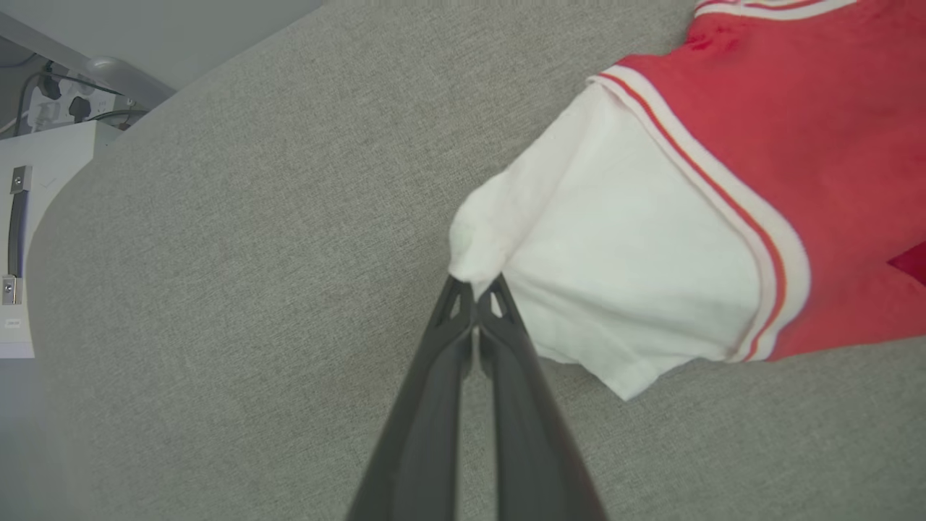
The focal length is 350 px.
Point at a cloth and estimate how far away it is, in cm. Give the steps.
Position in the image: (779, 107)
Edges: (687, 37), (687, 359)
Size in the image = 359 - 37 = 322 px
True size: about 14.7 cm
Depth = focal length * true size / size in the image = 350 * 14.7 / 322 = 16.0 cm
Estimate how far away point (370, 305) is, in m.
0.173
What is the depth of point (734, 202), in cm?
14.2
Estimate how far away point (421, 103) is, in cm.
18.0
